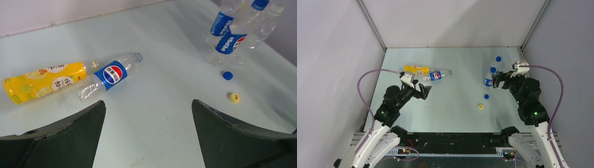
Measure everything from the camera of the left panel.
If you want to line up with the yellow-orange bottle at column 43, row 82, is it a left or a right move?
left

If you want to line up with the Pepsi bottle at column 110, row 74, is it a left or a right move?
left

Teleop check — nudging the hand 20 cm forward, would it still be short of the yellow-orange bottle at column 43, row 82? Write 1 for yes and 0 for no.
0

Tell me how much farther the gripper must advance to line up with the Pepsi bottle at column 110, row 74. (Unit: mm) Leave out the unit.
192

